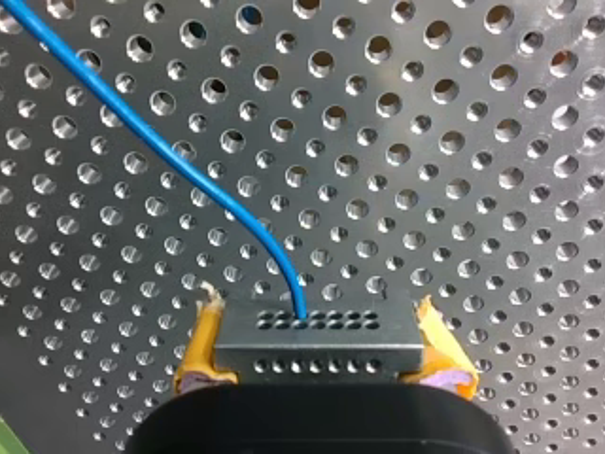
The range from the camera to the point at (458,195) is 22.9 centimeters.
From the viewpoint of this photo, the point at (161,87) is 20.9 centimeters away.
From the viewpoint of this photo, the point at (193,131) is 21.8 centimeters away.
